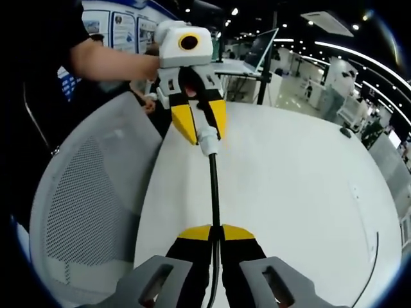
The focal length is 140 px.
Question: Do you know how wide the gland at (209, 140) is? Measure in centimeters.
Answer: Best guess: 1.9 cm.

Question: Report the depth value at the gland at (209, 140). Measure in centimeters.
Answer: I'd estimate 12.8 cm.

